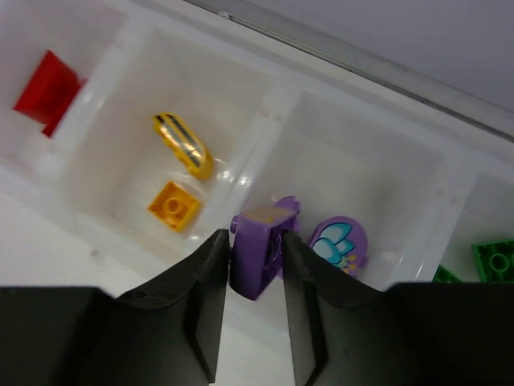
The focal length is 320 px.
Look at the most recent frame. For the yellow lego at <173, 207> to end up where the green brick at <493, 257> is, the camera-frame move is 24.7cm right, 3.7cm down and 2.4cm back.
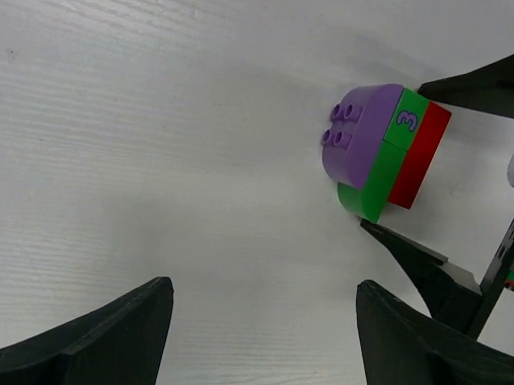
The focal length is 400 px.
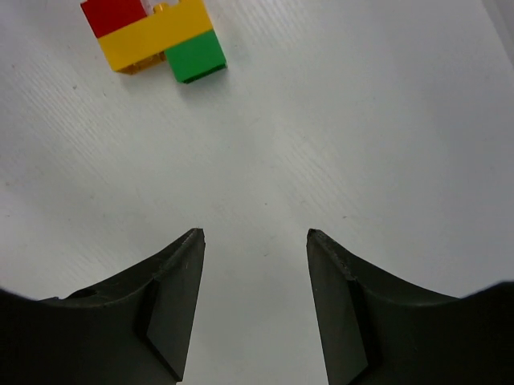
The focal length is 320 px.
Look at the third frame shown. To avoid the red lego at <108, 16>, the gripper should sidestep right.
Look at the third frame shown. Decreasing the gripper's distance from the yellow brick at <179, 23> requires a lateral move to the left.
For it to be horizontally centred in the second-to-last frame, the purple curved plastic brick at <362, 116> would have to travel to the left.
